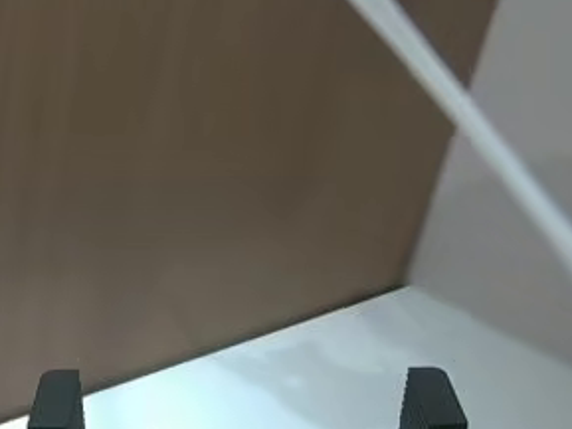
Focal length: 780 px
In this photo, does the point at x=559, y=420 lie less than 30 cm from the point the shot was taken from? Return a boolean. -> false
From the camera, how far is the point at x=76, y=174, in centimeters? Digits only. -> 46.0
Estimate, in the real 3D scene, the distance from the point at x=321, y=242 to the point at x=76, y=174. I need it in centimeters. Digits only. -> 30.9
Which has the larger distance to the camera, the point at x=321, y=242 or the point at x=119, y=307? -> point at x=321, y=242
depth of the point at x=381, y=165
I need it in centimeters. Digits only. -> 75.0
